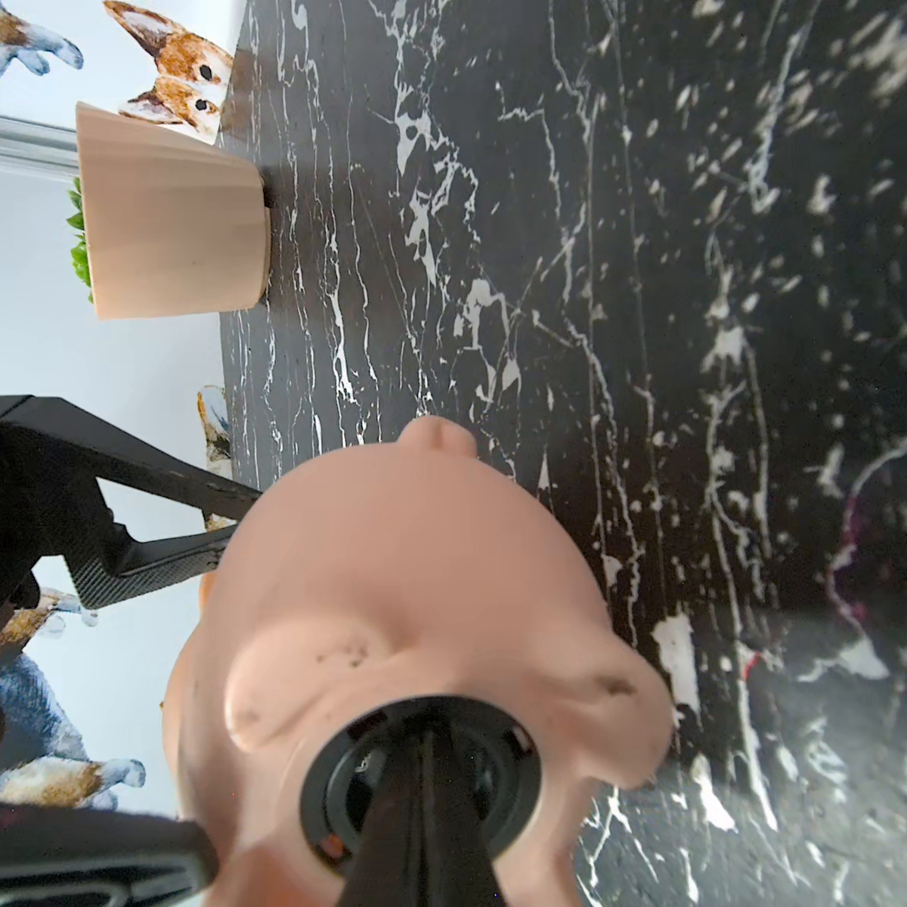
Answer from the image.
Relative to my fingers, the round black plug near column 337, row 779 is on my left.
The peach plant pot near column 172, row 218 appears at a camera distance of 34 cm.
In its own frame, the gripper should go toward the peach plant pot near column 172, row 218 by 18 cm left and 7 cm up.
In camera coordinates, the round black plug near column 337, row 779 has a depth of 8 cm.
